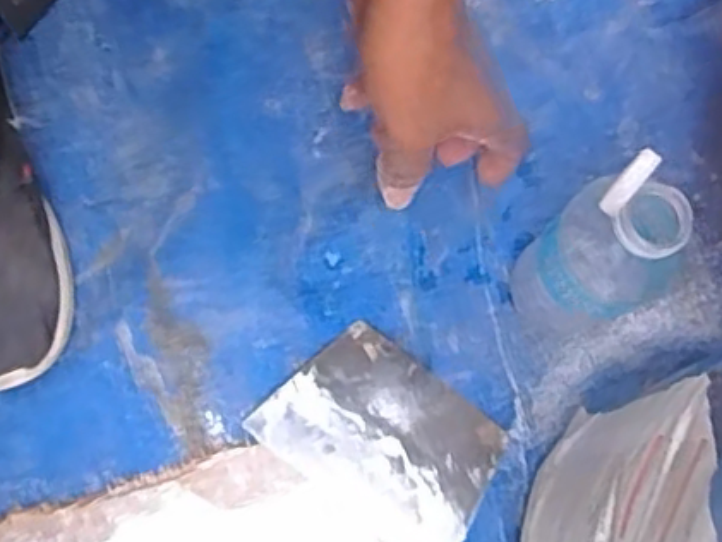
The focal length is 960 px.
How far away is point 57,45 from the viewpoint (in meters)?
0.63

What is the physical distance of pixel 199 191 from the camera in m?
0.59

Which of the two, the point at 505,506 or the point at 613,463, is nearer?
the point at 613,463

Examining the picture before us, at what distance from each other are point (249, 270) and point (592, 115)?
0.24 meters

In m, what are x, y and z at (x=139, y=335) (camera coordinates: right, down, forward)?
(-0.134, 0.038, 0.584)

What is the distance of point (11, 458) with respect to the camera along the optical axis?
583mm

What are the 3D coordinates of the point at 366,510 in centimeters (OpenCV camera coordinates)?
(0.3, 14.2, 58.1)

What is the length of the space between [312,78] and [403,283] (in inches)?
5.88

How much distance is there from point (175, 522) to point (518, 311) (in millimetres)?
245

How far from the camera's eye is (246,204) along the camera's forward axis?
0.59m

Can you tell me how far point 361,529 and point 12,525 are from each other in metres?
0.21

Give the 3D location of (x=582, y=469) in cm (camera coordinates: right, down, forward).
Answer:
(11.2, 10.0, 48.9)

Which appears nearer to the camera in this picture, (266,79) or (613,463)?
(613,463)

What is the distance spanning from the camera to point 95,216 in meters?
0.61

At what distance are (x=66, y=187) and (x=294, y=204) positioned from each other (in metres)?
0.15

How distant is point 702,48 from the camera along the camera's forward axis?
24.70 inches

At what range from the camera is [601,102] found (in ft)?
2.00

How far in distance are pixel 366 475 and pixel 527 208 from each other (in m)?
0.20

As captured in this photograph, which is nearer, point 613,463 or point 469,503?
point 613,463

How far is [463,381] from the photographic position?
1.914 ft

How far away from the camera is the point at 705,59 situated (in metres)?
0.63
